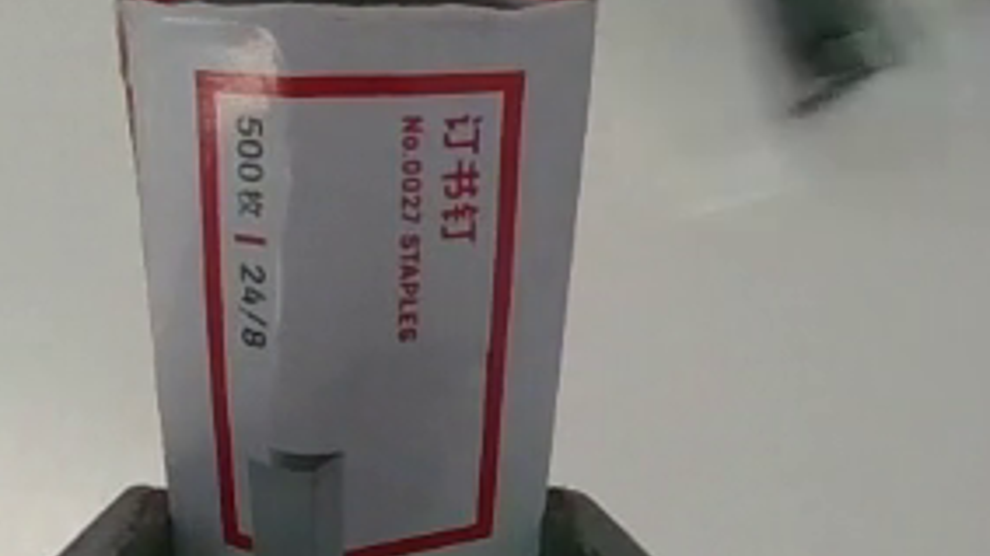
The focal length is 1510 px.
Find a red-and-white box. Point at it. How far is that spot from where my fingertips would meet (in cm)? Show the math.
Where the fingertips would meet: pixel (354, 517), depth ≈ 14.9 cm
Red-and-white box: pixel (355, 64), depth ≈ 11.4 cm
Ahead = object depth − fingertip depth = 11.4 − 14.9 = -3.5 cm
Right of the fingertips ≈ 0.0 cm
Down from the fingertips ≈ -3.8 cm
Total distance = √(ahead² + right² + down²) = √((-3.5)² + 0.0² + (-3.8)²) = 5.2 cm
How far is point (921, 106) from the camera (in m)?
0.225
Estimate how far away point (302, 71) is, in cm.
11.3
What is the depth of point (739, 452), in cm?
24.2
